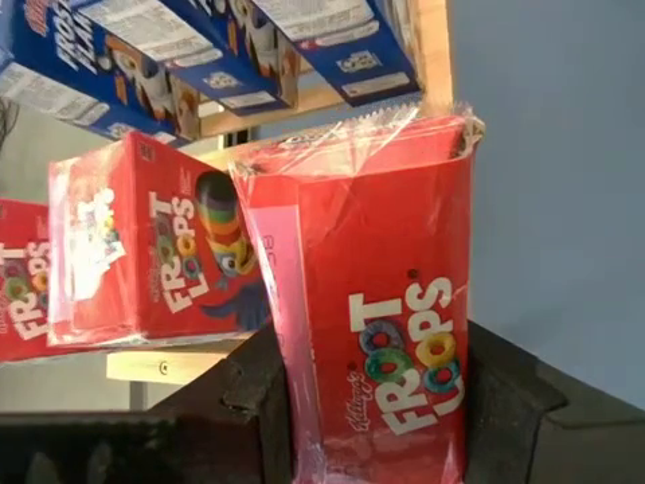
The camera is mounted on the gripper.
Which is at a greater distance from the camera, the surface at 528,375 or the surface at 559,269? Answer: The surface at 559,269.
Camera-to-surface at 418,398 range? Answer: 0.071 m.
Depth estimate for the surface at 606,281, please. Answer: 0.318 m.
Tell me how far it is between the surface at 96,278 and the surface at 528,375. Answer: 0.135 m.
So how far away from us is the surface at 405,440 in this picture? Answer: 0.073 m.
